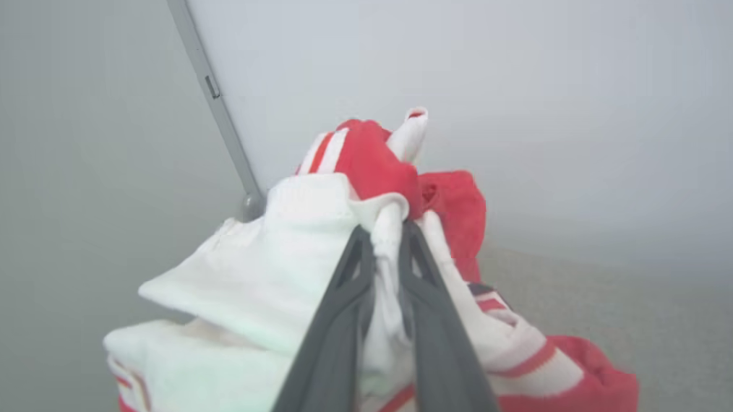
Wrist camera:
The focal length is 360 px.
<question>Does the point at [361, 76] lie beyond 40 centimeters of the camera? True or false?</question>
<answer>True</answer>
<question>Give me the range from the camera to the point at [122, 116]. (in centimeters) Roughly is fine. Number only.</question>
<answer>46</answer>
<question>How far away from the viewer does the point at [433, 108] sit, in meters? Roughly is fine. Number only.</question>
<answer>0.47</answer>
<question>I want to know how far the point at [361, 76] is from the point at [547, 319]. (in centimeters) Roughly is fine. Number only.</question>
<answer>38</answer>
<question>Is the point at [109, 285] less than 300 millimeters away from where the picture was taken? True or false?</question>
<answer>False</answer>
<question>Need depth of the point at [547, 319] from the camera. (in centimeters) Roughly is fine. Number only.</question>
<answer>32</answer>
